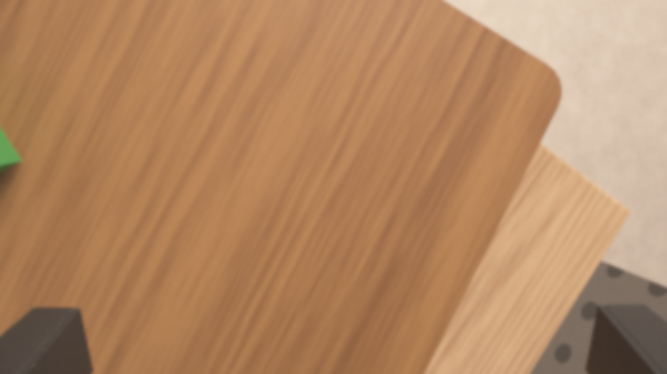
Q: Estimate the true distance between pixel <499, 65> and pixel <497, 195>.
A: It comes to 6.6 centimeters.
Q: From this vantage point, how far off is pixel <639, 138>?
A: About 117.7 centimeters from the camera.
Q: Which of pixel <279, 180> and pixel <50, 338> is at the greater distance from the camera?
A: Pixel <279, 180> is farther.
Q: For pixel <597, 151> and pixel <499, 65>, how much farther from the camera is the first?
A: 92.5 centimeters behind.
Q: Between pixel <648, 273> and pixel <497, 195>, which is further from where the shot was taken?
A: It's pixel <648, 273>.
